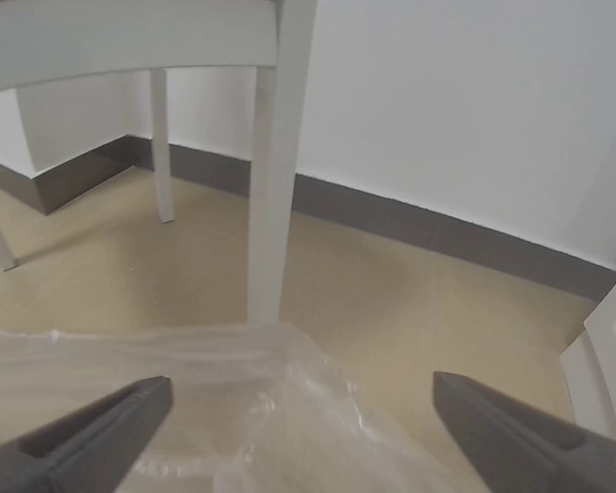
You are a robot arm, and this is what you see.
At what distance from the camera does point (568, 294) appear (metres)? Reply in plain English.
Estimated at 0.576 meters.

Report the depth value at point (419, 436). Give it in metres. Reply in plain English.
The camera is 0.331 meters from point (419, 436).

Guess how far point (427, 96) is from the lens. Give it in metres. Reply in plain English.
Depth: 0.466 meters.

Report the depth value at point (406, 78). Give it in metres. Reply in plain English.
Looks like 0.459 meters.

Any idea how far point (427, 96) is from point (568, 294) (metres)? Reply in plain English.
Close to 0.563 meters.

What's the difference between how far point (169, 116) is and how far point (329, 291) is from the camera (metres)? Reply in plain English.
Point (169, 116) is farther by 0.127 meters.

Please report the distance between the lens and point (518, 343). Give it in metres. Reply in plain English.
Estimated at 0.459 meters.

